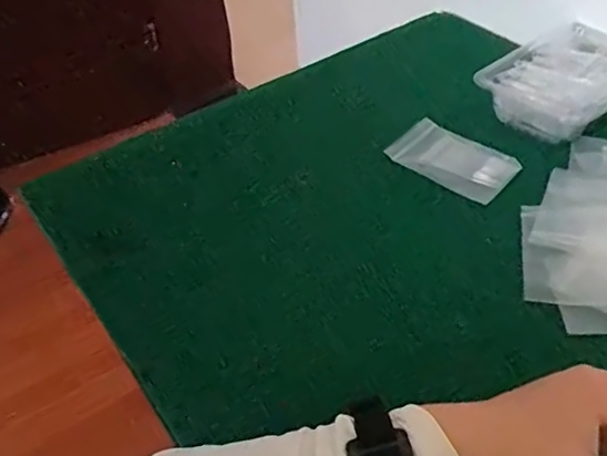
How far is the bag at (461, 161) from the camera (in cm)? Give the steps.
Opposite edges: (400, 136), (506, 185)
True size ~ 12.1 cm
Size in the image = sqrt((506 - 400)**2 + (185 - 136)**2) = 117 px
Focal length ~ 620 px
Distance = focal length * true size / size in the image = 620 * 12.1 / 117 = 64.1 cm
